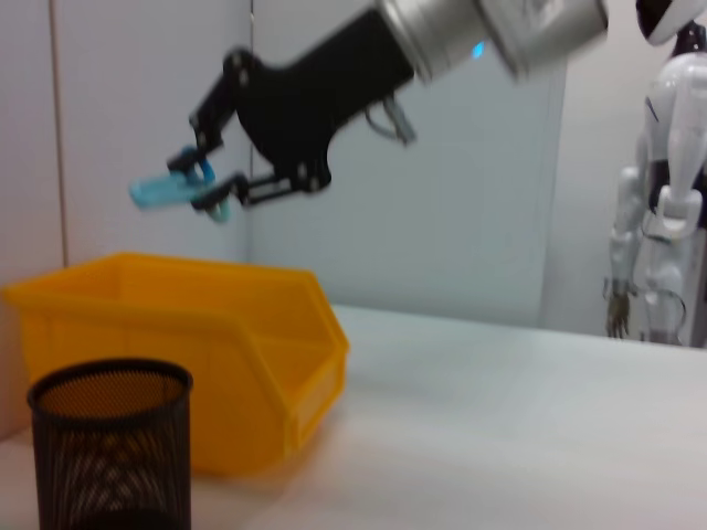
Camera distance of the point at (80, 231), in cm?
I'd estimate 56.7 centimetres.
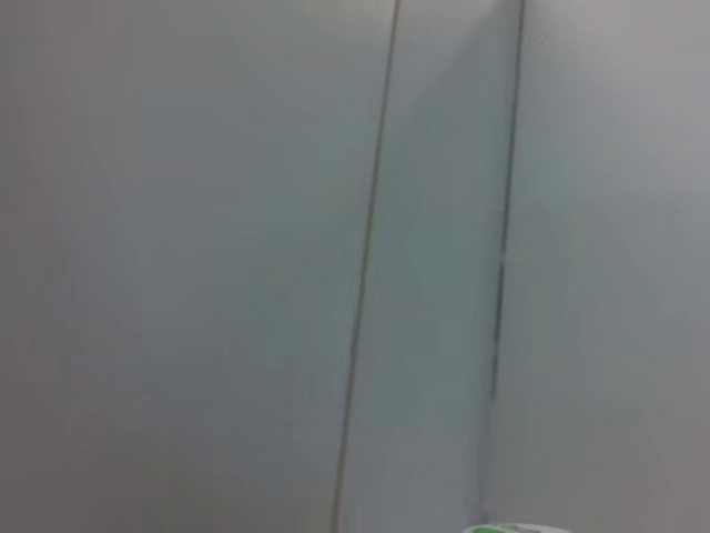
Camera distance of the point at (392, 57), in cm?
I'd estimate 72.7 centimetres.
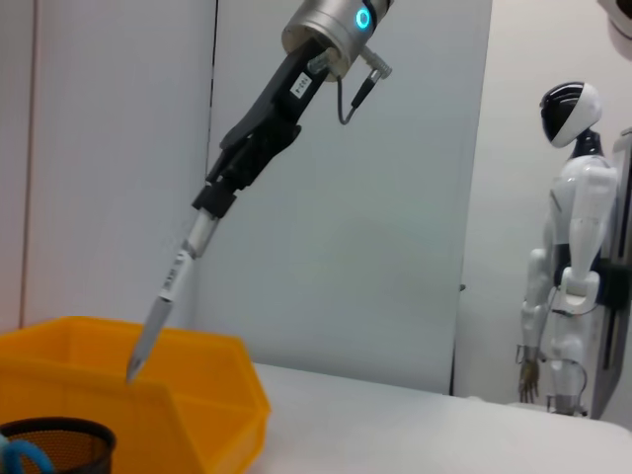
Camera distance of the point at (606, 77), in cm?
I'd estimate 253.2 centimetres.
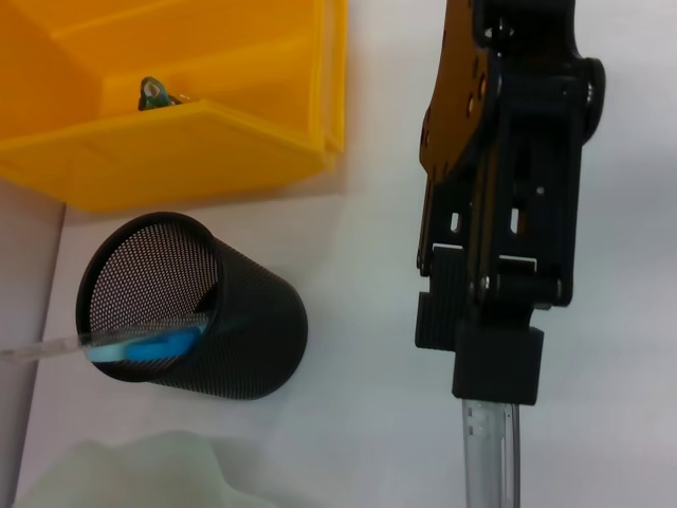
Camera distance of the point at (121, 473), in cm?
I'd estimate 34.0 centimetres.
